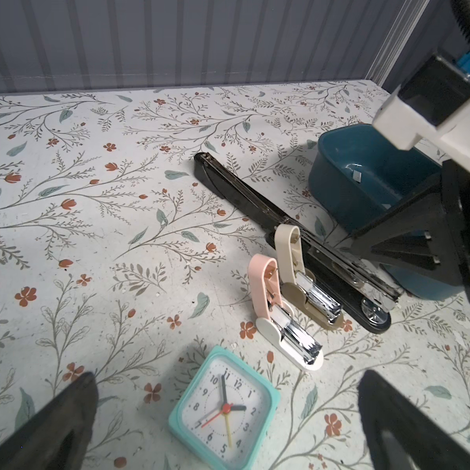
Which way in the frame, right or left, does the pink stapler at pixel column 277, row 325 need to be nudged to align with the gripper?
left
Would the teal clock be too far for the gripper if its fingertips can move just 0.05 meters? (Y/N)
Y.
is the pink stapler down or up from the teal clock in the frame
up
